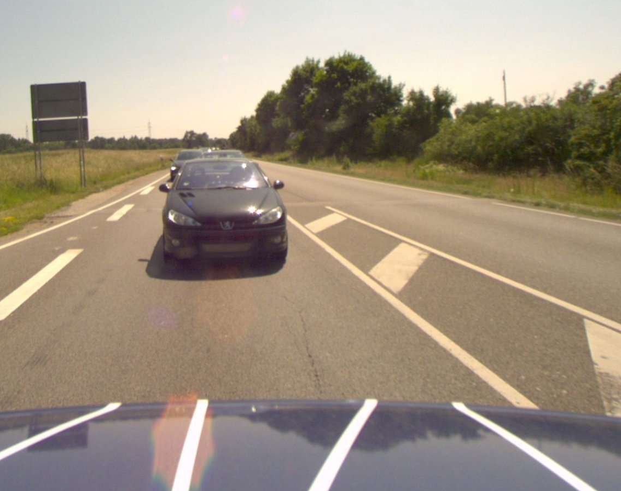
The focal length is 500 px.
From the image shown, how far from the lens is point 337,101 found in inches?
1800

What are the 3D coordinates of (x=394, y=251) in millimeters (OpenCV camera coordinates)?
(1172, 43, 8132)

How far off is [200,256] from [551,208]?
933cm

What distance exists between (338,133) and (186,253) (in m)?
40.1

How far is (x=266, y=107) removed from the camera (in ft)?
242

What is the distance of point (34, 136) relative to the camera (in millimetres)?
17892

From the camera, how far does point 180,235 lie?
617 centimetres

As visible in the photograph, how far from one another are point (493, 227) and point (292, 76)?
4678 centimetres

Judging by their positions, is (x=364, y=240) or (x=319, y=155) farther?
(x=319, y=155)

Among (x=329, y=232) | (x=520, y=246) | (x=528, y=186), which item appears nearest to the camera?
(x=520, y=246)

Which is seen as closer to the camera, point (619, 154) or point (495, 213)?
point (495, 213)

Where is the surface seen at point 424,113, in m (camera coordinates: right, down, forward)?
(6.75, -8.21, 31.86)

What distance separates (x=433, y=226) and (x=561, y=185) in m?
9.73

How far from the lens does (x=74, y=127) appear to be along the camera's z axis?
18156 millimetres

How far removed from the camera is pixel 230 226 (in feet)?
19.6

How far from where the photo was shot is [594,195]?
16.0 metres

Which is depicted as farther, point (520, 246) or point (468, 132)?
point (468, 132)

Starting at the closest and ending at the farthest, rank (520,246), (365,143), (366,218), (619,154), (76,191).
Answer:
(520,246)
(366,218)
(619,154)
(76,191)
(365,143)

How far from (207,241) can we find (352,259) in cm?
235

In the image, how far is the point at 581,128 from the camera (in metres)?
19.6

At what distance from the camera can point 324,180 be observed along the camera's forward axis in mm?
23300

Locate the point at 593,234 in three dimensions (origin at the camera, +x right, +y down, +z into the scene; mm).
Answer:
(4670, -306, 9907)

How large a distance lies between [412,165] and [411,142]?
402 centimetres
